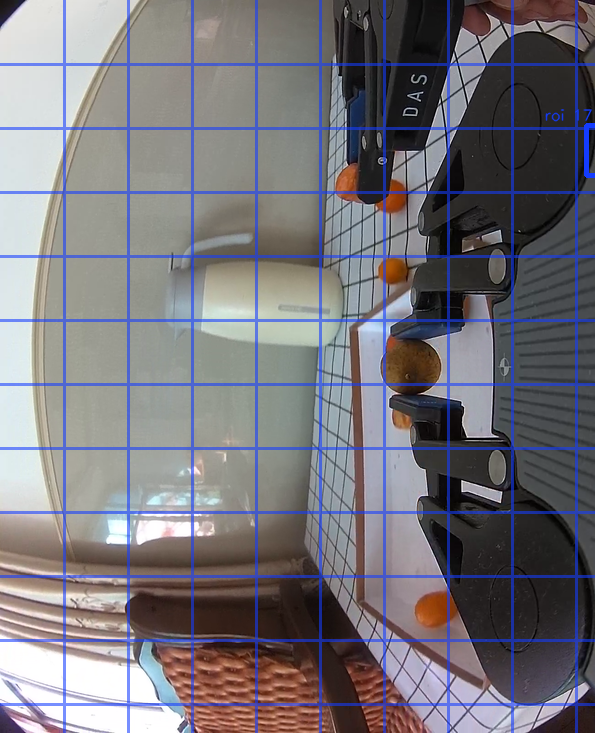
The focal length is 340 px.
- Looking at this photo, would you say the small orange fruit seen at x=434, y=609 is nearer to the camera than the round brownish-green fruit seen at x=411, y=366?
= no
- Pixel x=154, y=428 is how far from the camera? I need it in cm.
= 60.3
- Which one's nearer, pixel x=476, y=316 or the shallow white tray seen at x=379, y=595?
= pixel x=476, y=316
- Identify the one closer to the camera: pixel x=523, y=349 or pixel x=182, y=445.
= pixel x=523, y=349
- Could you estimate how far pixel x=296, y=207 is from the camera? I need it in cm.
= 63.8
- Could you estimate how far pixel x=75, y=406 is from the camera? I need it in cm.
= 54.7
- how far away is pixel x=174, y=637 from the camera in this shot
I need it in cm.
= 46.4
